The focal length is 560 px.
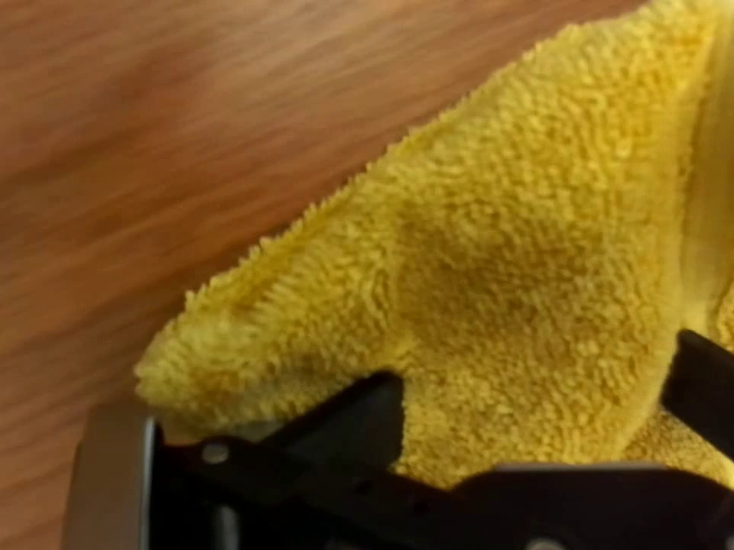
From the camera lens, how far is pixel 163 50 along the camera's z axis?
5.35 inches

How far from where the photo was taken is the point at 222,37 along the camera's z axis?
13.7cm

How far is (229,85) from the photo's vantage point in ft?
0.46

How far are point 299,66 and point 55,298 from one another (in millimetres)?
83

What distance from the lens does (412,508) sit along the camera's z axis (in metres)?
0.08

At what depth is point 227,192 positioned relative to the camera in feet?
0.48

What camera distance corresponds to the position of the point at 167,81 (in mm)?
138

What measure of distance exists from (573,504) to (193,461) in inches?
2.43

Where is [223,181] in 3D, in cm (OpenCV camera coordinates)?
(-3.6, -2.4, 14.5)

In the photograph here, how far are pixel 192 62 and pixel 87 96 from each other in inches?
0.97

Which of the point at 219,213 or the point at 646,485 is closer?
the point at 646,485

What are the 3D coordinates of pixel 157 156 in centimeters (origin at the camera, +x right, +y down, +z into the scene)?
(-5.0, -2.9, 14.1)

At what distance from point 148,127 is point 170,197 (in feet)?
0.06

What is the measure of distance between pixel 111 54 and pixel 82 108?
14 mm

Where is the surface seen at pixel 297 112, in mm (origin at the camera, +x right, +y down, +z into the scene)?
(-17, -41, 144)

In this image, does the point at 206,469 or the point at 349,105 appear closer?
the point at 206,469

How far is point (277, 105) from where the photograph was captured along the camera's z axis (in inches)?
5.61

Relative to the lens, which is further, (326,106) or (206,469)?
(326,106)

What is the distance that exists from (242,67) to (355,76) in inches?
1.07

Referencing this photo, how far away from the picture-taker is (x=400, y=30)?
0.14 m

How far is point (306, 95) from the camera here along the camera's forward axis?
0.468 ft
